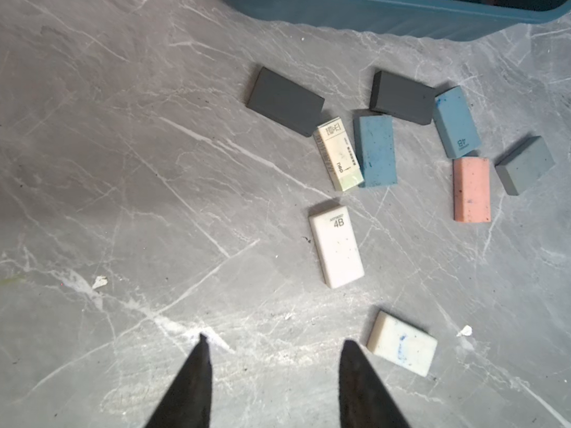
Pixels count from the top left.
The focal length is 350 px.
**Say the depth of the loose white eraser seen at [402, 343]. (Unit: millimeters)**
229 mm, roughly.

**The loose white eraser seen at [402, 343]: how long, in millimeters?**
47 mm.

